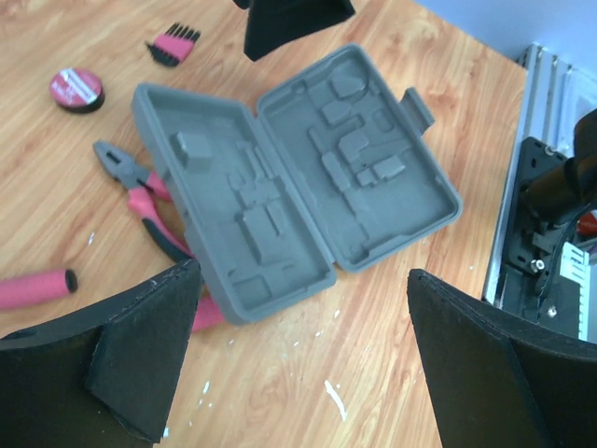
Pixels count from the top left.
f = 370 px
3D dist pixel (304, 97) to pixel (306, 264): 7.0 inches
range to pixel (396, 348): 13.2 inches
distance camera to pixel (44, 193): 11.8 inches
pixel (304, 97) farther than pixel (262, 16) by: 6.1 inches
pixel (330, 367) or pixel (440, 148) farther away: pixel (440, 148)
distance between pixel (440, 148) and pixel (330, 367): 11.4 inches
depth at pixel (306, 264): 13.0 inches
